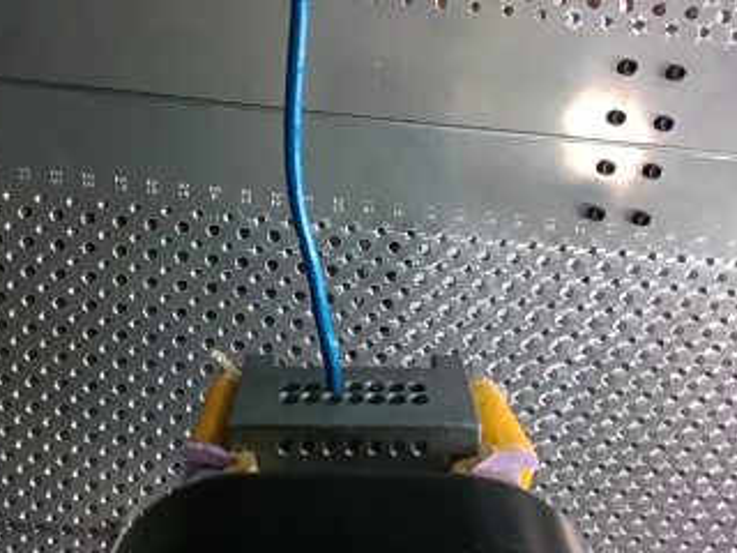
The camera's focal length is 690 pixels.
What's the depth to the spot at (703, 97) in cm?
Answer: 44.0 centimetres
How far is the spot at (636, 42) from me, looking through this camera in cm?
Answer: 42.9 centimetres
Depth of the spot at (270, 176) from the viewer in cm?
Answer: 44.4 centimetres
What's the z-distance of the spot at (224, 192) from the camera in cm?
Answer: 44.5 centimetres
How much distance lies between the spot at (270, 176) and the spot at (646, 332), point to point in cm?
Answer: 27.7 centimetres
How far does the spot at (646, 332) lie from the point of view of this shot in cm?
Answer: 48.4 centimetres
how far away is the spot at (224, 192) from the spot at (703, 97)
Measure in cm.
Answer: 30.5 centimetres
Check whether the distance from the camera to the spot at (376, 339) is below 20 centimetres.
Answer: No
